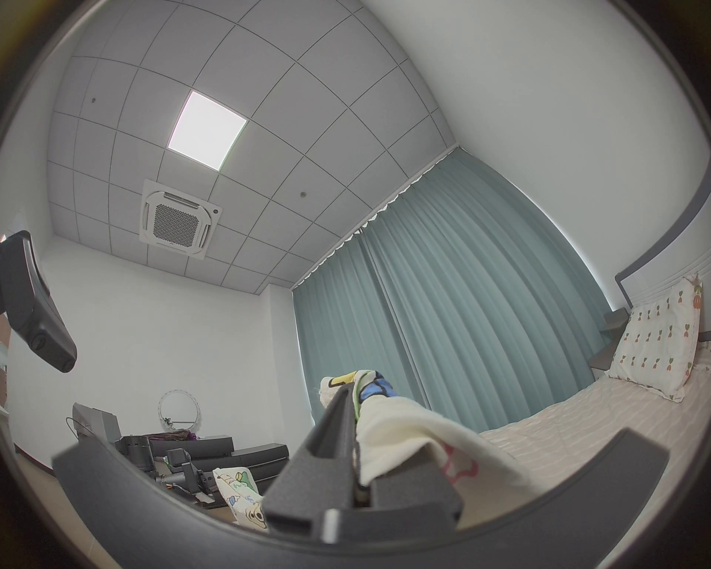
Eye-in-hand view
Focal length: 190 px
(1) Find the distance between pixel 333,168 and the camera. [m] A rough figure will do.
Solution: 1.8
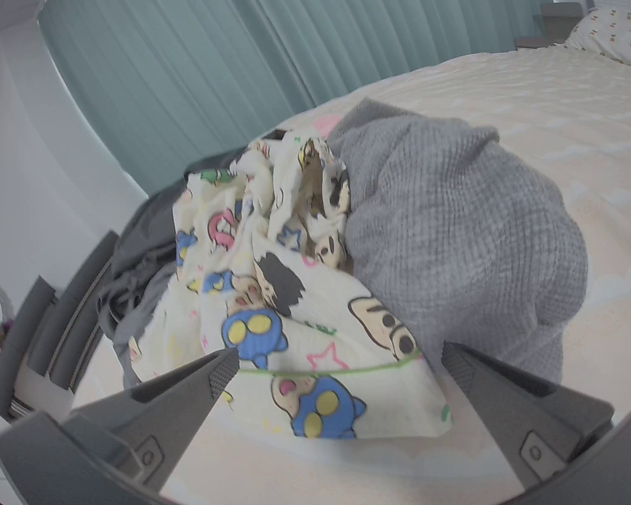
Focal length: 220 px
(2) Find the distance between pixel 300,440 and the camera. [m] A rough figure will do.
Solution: 0.1
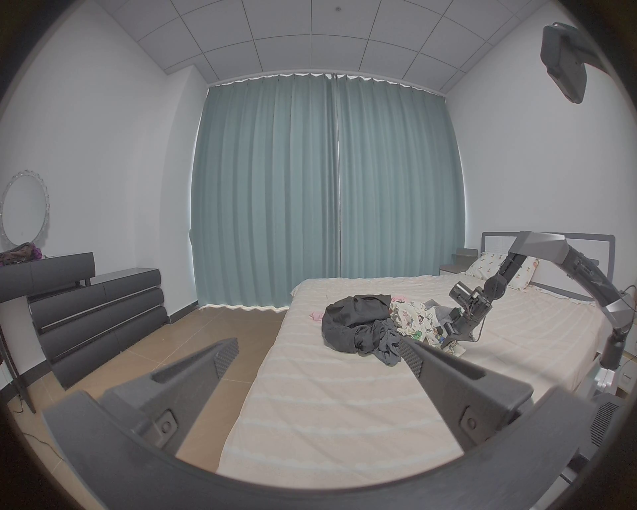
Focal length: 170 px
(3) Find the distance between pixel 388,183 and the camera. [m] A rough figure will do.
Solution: 1.7
